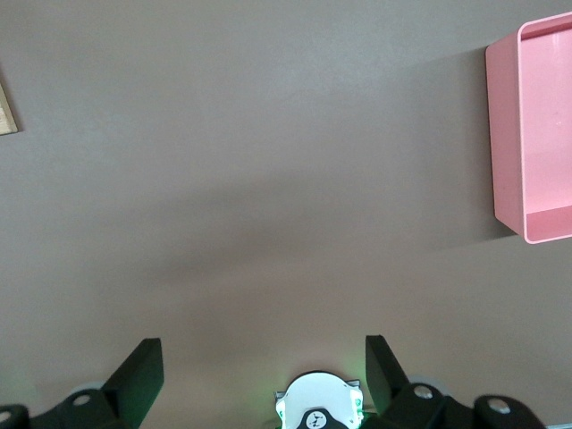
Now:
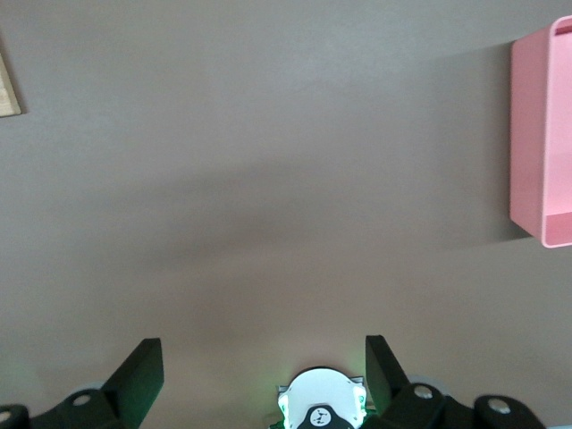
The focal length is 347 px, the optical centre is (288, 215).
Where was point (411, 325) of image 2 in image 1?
[404, 326]
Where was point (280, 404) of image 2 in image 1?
[277, 410]
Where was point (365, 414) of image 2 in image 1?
[362, 416]
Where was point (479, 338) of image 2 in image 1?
[472, 337]
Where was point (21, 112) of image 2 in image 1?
[18, 129]
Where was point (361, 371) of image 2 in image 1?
[358, 374]
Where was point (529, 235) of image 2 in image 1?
[513, 233]
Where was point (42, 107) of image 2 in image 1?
[38, 125]
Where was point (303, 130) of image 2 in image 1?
[289, 138]
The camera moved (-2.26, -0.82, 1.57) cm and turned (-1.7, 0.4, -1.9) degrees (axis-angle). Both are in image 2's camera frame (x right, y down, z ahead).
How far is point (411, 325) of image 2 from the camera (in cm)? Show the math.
In image 1: (404, 326)
Lens distortion: small
With the camera's turn undone = (404, 326) rotated by (1.7, -0.4, 1.9) degrees = (397, 318)
Parallax in x = 397 - 411 = -14 px
Pixels from centre = 397 - 288 = 109 px
Depth = (focal length * move right - pixels from centre * move ahead) / parallax = (347 * (-2.26) - 109 * 1.57) / (-14) = (-784.22 - 171.13) / (-14) = -955.35 / (-14) = 68.2 cm
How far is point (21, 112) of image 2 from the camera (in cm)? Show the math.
In image 1: (18, 129)
Lens distortion: small
With the camera's turn undone = (18, 129) rotated by (1.7, -0.4, 1.9) degrees = (15, 108)
Parallax in x = 15 - 21 = -6 px, too small to triangulate
Depth ~ 58.1 cm
